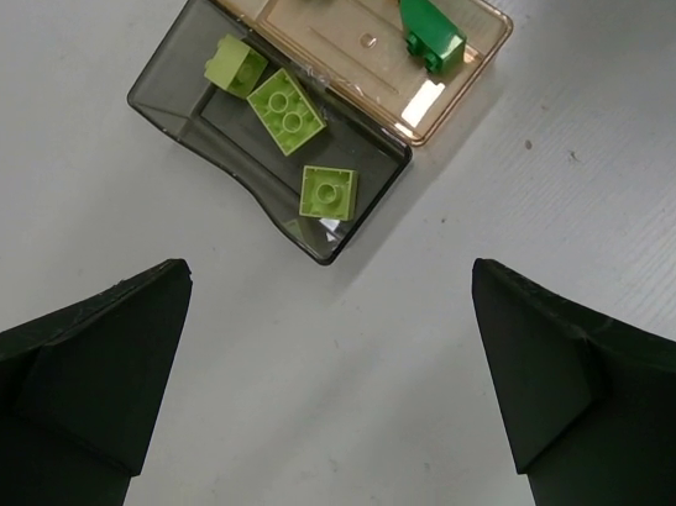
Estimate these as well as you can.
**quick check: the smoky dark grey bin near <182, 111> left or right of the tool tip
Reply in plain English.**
The side of the gripper that the smoky dark grey bin near <182, 111> is on is the left.

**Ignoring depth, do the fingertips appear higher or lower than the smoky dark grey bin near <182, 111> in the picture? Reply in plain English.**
The fingertips are lower in the picture.

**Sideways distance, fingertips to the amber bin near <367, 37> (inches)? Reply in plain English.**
With respect to the gripper tips, the lateral displacement of the amber bin near <367, 37> is 0.8 inches right.

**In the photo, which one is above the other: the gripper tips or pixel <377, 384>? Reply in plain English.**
The gripper tips appear above pixel <377, 384> in the photo.

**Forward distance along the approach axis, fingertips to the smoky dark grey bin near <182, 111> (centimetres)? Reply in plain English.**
Counting only the direction the gripper points, the smoky dark grey bin near <182, 111> is ahead of the jaw tips by 18.4 centimetres.

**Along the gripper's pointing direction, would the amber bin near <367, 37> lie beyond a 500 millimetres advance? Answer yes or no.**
No.

